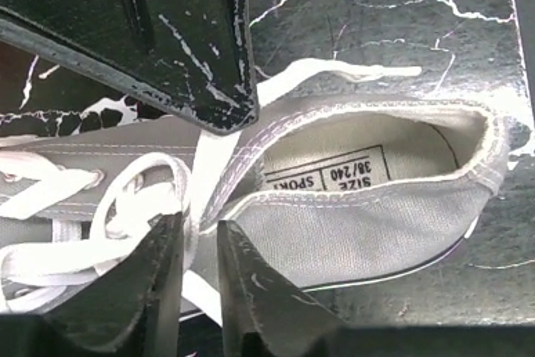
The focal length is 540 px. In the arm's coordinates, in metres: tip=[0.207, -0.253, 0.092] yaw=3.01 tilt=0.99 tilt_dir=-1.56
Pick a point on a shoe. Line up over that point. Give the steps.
Shoe: at (386, 205)
Spot straight below the gripper: (207, 232)
Gap right in the picture ≈ 0.052 m
Gap up in the picture ≈ 0.009 m
Picture right, in the arm's axes = (cos(yaw), sin(yaw)) = (cos(3.01), sin(3.01)) = (-0.991, 0.131)
Picture up, in the arm's axes = (-sin(yaw), cos(yaw)) = (-0.131, -0.991)
Move = gap right × picture right + gap up × picture up = 0.052 × (-0.991, 0.131) + 0.009 × (-0.131, -0.991) = (-0.053, -0.002) m
New position = tip + move = (0.207, -0.253) + (-0.053, -0.002) = (0.154, -0.255) m
Distance to move = √((-0.053)² + (-0.002)²) = 0.053 m
Lined up to begin with (within 0.02 m)? 0.053 ≥ 0.02, so no
